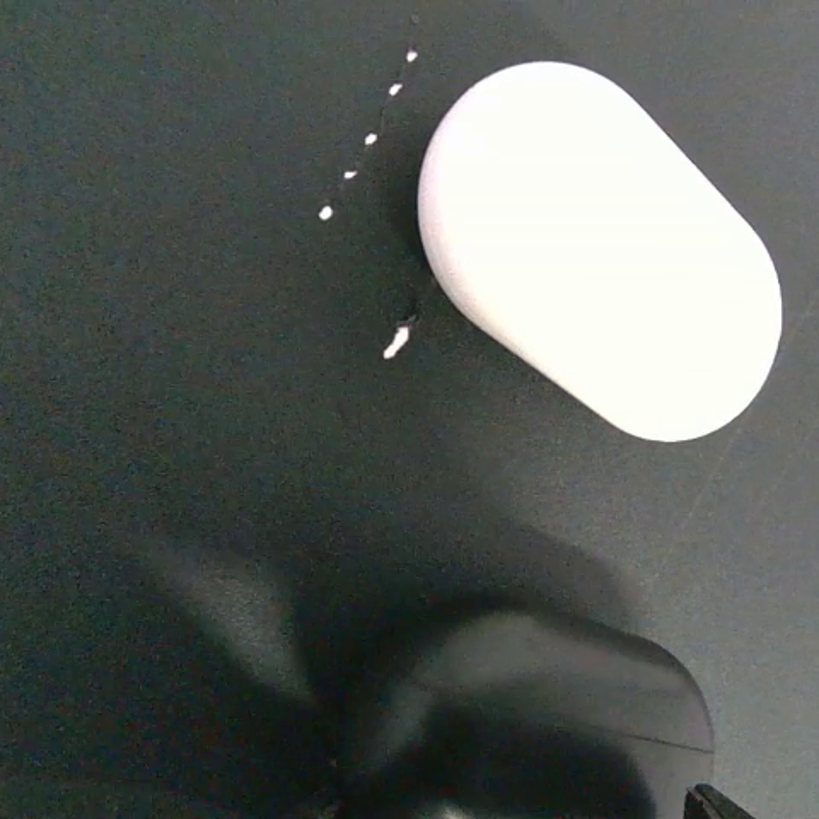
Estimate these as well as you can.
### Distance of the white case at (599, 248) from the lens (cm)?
10.3 centimetres.

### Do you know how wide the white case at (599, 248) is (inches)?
1.5 inches.

